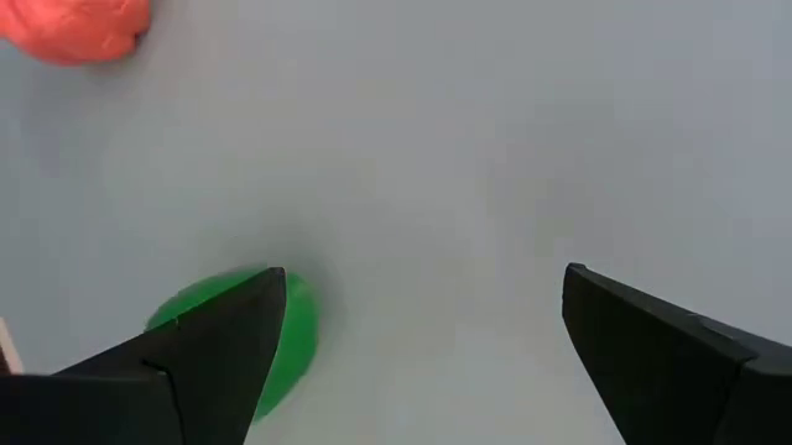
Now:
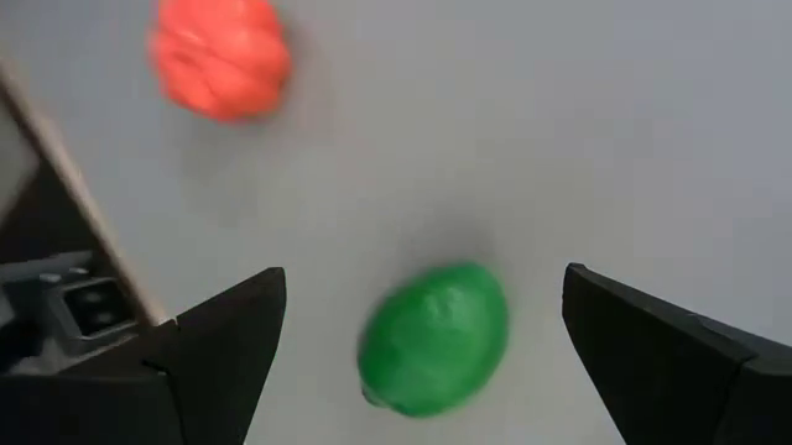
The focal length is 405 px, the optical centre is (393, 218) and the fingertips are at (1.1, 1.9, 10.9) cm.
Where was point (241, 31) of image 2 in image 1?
out of view
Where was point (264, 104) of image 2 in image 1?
[114, 53]
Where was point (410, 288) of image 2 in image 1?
[206, 287]
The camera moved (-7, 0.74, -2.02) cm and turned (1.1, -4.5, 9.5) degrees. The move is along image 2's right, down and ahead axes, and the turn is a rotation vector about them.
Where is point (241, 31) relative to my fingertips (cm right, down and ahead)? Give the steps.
Match in image 1: out of view, so can't triangulate
Depth ≈ 20.9 cm
Right of the camera ≈ -7.9 cm
Down from the camera ≈ -9.8 cm
Offset = (right, down, depth) − fingertips = (-7.9, -9.8, 20.9) − (1.1, 1.9, 10.9) = (-9.0, -11.7, 10.0) cm
Between the fingers? no
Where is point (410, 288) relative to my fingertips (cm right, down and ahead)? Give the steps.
Match in image 1: (206, 287)
Lens distortion: small
With the camera's turn undone = (206, 287) rotated by (-1.1, 4.5, -9.5) degrees = (257, 319)
Shift in x = 257 − 410 = -153 px
Pixels from centre = 257 − 393 = -136 px
Depth = (focal length × move right − pixels from centre × move ahead) ÷ shift = (405 × (-7) − (-136) × (-2.02)) ÷ (-153) = (-2835 − 274.72) ÷ (-153) = -3109.72 ÷ (-153) = 20.3 cm
Right of the camera = (x − centre x) × depth ÷ focal length = (410 − 393) × 20.3 ÷ 405 = 0.9 cm
Down from the camera = (y − centre y) × depth ÷ focal length = (288 − 218) × 20.3 ÷ 405 = 3.5 cm
Offset = (right, down, depth) − fingertips = (0.9, 3.5, 20.3) − (1.1, 1.9, 10.9) = (-0.2, 1.6, 9.4) cm
Between the fingers? no
